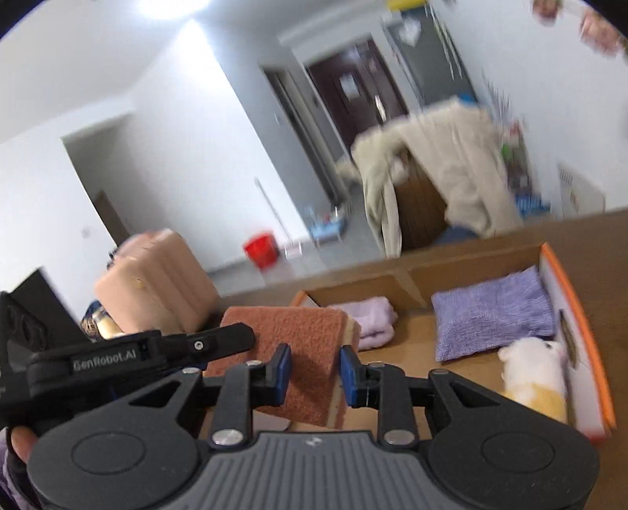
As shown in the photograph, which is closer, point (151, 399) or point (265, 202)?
point (151, 399)

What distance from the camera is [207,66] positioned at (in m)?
2.047

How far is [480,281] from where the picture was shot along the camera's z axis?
1.002 ft

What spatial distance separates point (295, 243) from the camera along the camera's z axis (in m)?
2.997

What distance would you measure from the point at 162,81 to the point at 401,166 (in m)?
2.920

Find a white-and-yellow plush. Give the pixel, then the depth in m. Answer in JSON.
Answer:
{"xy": [529, 369], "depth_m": 0.179}

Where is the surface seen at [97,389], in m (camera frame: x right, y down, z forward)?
(-0.116, 0.056, 0.115)

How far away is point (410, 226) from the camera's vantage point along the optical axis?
95.2 centimetres

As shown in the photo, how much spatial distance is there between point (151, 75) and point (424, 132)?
3122 millimetres

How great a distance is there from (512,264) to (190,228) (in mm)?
3575

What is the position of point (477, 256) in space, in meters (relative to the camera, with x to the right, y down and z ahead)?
(0.184, -0.031, 0.296)

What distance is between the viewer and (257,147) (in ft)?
8.099

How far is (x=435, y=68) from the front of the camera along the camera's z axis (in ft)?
6.310

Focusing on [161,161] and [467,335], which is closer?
[467,335]

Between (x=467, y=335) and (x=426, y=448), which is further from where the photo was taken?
(x=467, y=335)

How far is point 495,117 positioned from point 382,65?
2.540m

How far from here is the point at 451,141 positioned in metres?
0.767

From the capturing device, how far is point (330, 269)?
7.721ft
